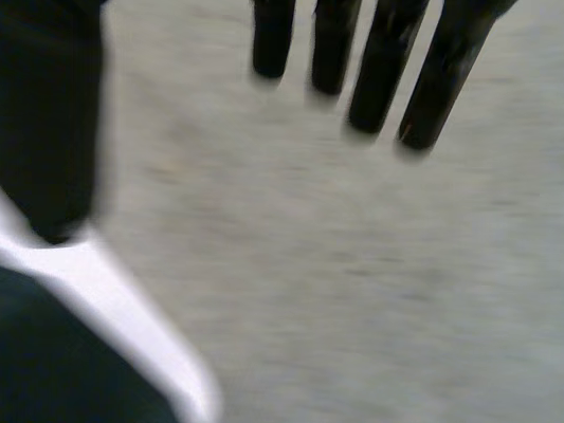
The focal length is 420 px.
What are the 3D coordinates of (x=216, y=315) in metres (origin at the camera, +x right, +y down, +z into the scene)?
(-0.076, 0.120, 0.481)

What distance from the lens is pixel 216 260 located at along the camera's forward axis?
1.556 feet

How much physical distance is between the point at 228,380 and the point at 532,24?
1.703 ft

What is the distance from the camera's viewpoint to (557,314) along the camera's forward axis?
0.479 m

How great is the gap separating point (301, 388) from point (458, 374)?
18.1cm

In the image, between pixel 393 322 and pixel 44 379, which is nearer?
pixel 44 379

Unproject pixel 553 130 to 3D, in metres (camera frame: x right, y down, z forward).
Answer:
(0.295, -0.088, 0.458)

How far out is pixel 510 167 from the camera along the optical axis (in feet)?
1.518

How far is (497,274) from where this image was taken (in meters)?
0.475

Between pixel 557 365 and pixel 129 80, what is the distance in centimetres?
57.7

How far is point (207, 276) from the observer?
18.75 inches

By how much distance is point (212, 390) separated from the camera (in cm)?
49.1

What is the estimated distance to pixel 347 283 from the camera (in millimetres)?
477

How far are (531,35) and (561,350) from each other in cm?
35.1

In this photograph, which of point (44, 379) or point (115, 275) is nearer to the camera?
point (44, 379)

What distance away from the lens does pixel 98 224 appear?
1.544 ft

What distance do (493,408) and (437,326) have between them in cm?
11.7

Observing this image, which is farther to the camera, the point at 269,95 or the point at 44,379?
the point at 269,95

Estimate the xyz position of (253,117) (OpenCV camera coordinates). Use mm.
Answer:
(-32, -103, 457)

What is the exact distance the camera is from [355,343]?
48.4 cm

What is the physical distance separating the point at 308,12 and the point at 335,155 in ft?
0.521
